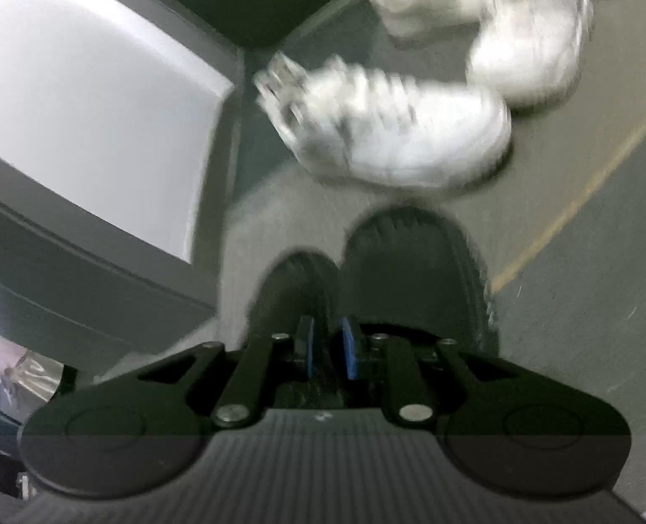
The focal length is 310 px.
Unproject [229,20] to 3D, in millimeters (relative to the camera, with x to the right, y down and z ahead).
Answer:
(-323, -823, 802)

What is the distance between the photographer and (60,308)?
0.398 meters

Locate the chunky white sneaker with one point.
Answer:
[396, 130]

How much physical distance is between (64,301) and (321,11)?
108.6 cm

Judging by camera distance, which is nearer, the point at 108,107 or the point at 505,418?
the point at 505,418

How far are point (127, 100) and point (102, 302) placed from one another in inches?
17.41

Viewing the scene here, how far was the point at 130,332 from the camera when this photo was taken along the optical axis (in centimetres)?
44.9

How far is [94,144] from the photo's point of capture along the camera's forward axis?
40.7 centimetres

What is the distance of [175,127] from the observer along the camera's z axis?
631 mm

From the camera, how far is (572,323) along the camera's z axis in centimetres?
21.2

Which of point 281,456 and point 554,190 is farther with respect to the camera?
point 554,190

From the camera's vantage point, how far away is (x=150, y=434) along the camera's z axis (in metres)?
0.046

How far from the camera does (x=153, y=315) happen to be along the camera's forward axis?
41.9 centimetres

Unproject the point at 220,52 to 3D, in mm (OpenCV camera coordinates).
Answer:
(-305, -612, 733)

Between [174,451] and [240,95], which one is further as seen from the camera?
[240,95]

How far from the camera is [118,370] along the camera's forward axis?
0.655 m

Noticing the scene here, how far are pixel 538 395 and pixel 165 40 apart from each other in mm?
1061

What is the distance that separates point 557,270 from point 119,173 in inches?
24.65
